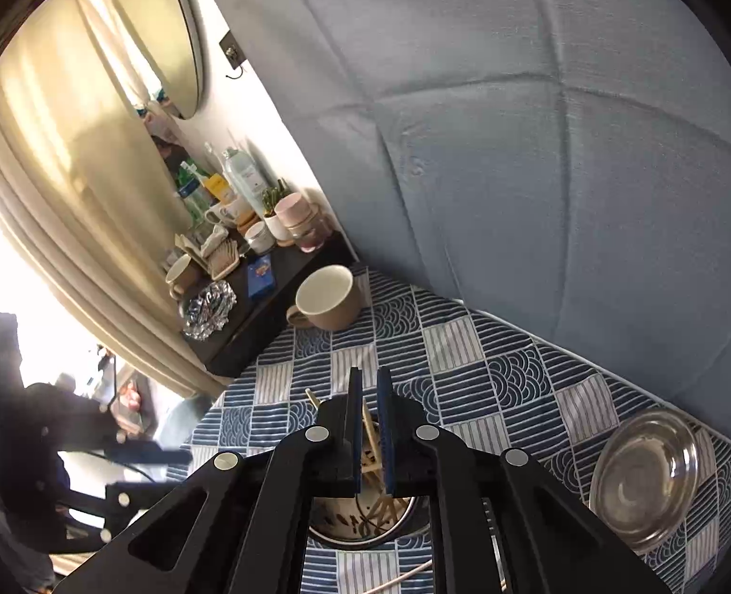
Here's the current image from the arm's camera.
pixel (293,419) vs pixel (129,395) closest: Pixel (293,419).
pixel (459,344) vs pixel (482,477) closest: Pixel (482,477).
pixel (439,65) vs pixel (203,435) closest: Pixel (439,65).
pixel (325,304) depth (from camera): 47.0 cm.
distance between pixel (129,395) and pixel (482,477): 243.5 cm.
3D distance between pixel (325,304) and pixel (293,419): 18.9 cm.
